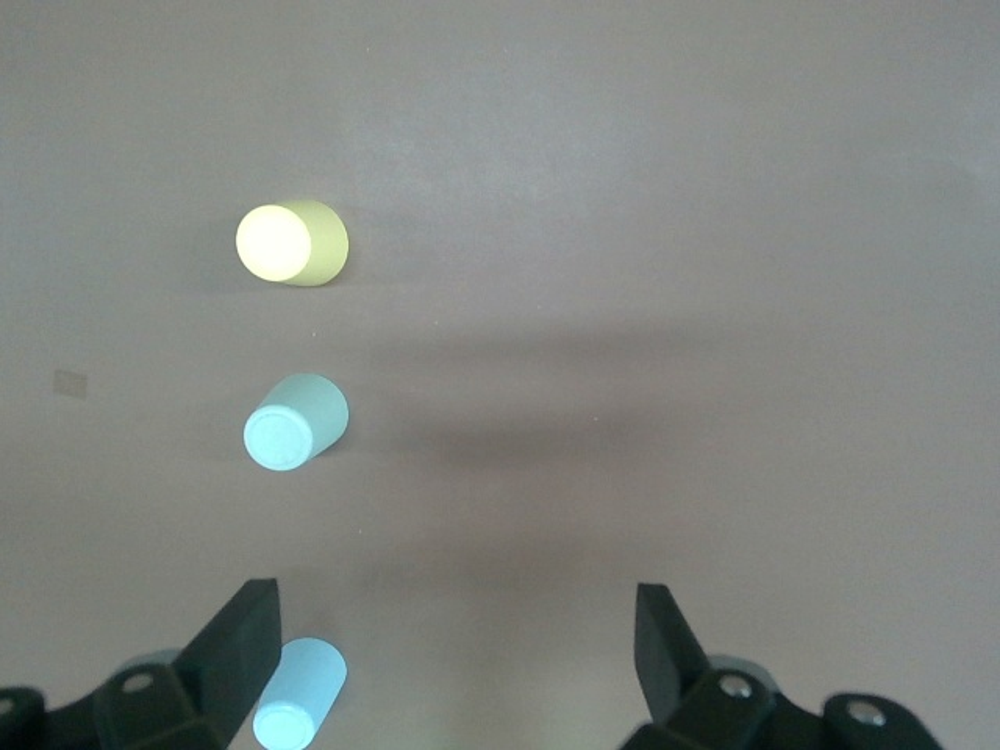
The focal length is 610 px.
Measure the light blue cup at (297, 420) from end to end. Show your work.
Real size: about 9.9 cm
Edge pixels: (257, 462), (334, 384)
Size in pixels = sqrt((334 - 257)^2 + (462 - 384)^2) = 110 px
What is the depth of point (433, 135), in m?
0.516
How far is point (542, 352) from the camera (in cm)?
55.6
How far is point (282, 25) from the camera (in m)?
0.496
